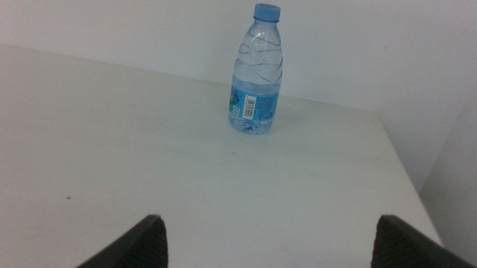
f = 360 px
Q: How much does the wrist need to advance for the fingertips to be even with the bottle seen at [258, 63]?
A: 13.9 inches
